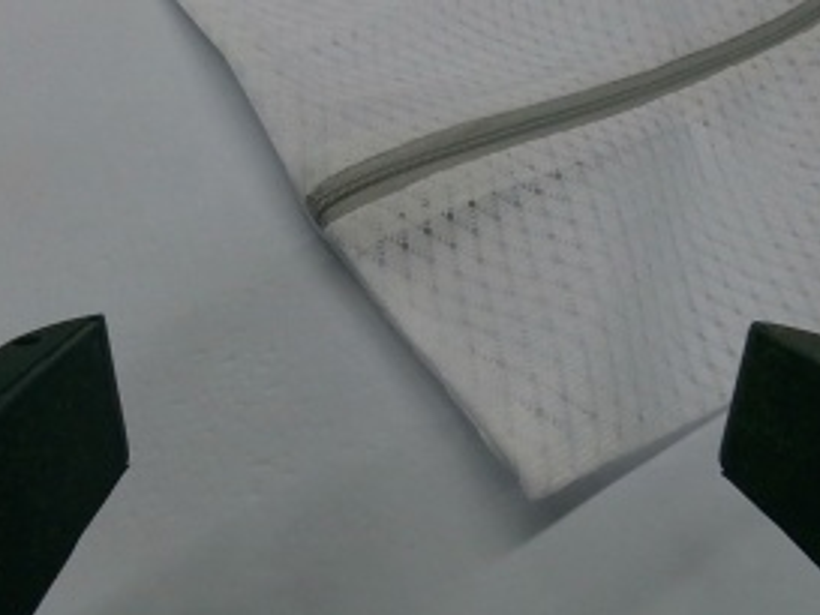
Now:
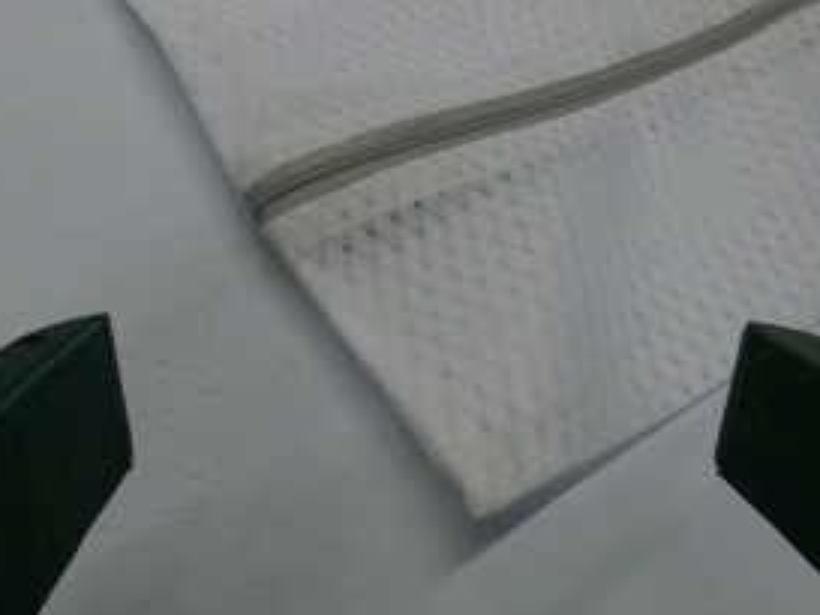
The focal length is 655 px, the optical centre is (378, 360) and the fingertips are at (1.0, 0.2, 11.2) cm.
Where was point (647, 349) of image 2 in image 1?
[700, 340]
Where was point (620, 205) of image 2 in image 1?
[672, 200]
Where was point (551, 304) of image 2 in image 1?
[603, 297]
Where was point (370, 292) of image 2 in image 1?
[427, 288]
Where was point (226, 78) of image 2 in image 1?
[288, 91]
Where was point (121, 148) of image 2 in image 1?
[191, 159]
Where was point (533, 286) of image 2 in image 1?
[585, 280]
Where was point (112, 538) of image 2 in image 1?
[185, 520]
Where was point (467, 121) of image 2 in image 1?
[517, 124]
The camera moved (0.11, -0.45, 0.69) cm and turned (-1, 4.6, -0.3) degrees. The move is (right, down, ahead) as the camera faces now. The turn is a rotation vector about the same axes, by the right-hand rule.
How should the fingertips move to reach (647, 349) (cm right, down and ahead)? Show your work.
Match in image 1: (700, 340)
Lens distortion: small
Without the rotation = (700, 340) rotated by (1, -4.6, 0.3) degrees = (637, 331)
Disparity in y = 331 − 349 = -18 px
Pixels from centre = 331 − 360 = -29 px
Depth = (focal length × move down − pixels from centre × move ahead) / disparity = (655 × (-0.45) − (-29) × 0.69) / (-18) = (-294.75 − (-20.01)) / (-18) = -274.74 / (-18) = 15.3 cm
Right of the camera = (x − centre x) × depth / focal length = (647 − 378) × 15.3 / 655 = 6.3 cm
Down from the camera = (y − centre y) × depth / focal length = (349 − 360) × 15.3 / 655 = -0.3 cm
From the fingertips = (right, down, depth) − fingertips = (6.3, -0.3, 15.3) − (1.0, 0.2, 11.2) = (5.3, -0.5, 4.1) cm
Between the fingers? no
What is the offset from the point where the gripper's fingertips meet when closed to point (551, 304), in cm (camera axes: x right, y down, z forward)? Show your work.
Match in image 1: (603, 297)
Lens distortion: small
Without the rotation = (603, 297) rotated by (1, -4.6, 0.3) degrees = (546, 288)
Disparity in y = 288 − 304 = -16 px
Pixels from centre = 288 − 360 = -72 px
Depth = (focal length × move down − pixels from centre × move ahead) / disparity = (655 × (-0.45) − (-72) × 0.69) / (-16) = (-294.75 − (-49.68)) / (-16) = -245.07 / (-16) = 15.3 cm
Right of the camera = (x − centre x) × depth / focal length = (551 − 378) × 15.3 / 655 = 4.0 cm
Down from the camera = (y − centre y) × depth / focal length = (304 − 360) × 15.3 / 655 = -1.3 cm
From the fingertips = (right, down, depth) − fingertips = (4.0, -1.3, 15.3) − (1.0, 0.2, 11.2) = (3.0, -1.5, 4.1) cm
Between the fingers? no
